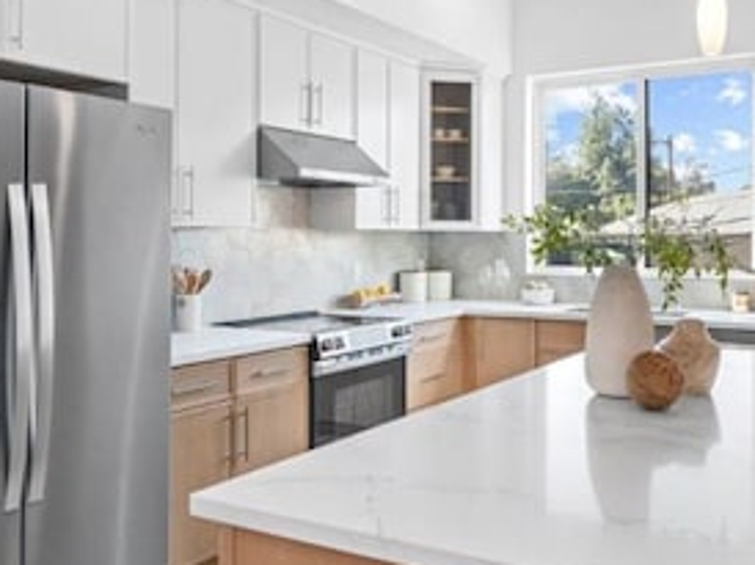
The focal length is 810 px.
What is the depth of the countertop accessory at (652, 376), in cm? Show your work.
Edge pixels: (655, 348), (655, 412)
Physical size: about 15.0 cm
Apparent size = 412 - 348 = 64 px
Depth = focal length * physical size / apparent size = 810 * 15.0 / 64 = 189.8 cm
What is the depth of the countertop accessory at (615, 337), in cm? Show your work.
Edge pixels: (626, 262), (614, 398)
Physical size: about 34.5 cm
Apparent size = sqrt((626 - 614)^2 + (398 - 262)^2) = 137 px
Depth = focal length * physical size / apparent size = 810 * 34.5 / 137 = 204.0 cm
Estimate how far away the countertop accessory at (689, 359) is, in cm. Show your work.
Edge pixels: (675, 322), (711, 389)
Physical size: about 20.2 cm
Apparent size = sqrt((711 - 675)^2 + (389 - 322)^2) = 76 px
Depth = focal length * physical size / apparent size = 810 * 20.2 / 76 = 215.3 cm
